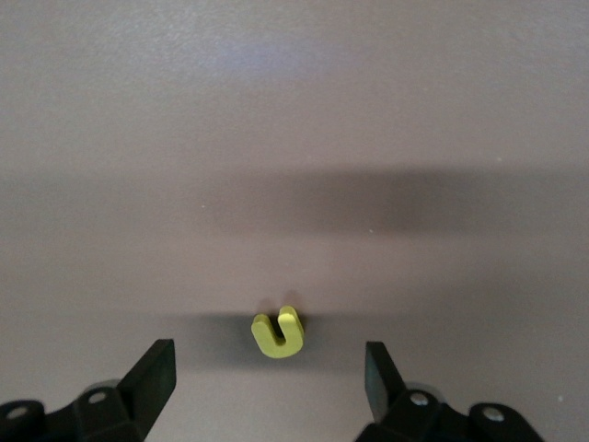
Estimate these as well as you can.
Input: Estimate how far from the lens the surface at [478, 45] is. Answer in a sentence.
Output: The surface at [478, 45] has a depth from the camera of 14.5 centimetres.
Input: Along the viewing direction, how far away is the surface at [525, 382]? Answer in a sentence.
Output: The surface at [525, 382] is at a depth of 19.0 centimetres.
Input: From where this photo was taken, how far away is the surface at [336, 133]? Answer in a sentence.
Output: The distance between the lens and the surface at [336, 133] is 15.8 centimetres.
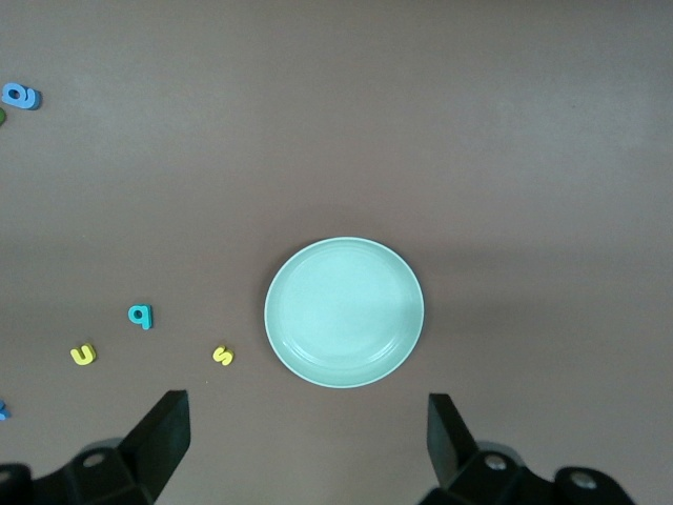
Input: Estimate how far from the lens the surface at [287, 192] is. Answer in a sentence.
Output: The surface at [287, 192] has a depth from the camera of 49.4 centimetres.
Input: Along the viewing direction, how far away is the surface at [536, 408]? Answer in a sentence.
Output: The surface at [536, 408] is at a depth of 57.9 centimetres.
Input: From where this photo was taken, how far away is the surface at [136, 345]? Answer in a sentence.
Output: The distance between the lens and the surface at [136, 345] is 52.2 centimetres.
